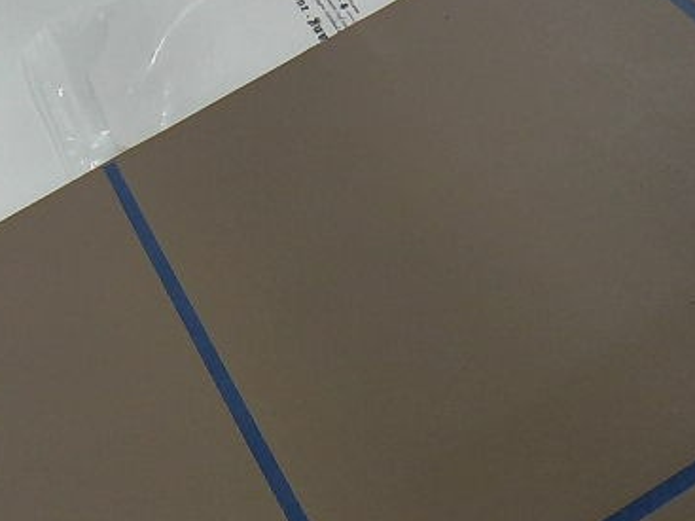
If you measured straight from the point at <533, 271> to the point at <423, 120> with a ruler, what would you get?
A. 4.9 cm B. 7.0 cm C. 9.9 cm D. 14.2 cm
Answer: D.
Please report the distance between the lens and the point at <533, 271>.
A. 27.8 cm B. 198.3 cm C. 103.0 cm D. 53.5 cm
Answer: D.
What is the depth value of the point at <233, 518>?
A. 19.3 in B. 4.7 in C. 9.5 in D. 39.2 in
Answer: A.
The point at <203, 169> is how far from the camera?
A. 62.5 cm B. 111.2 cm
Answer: A.
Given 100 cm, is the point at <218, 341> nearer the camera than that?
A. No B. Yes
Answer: B.
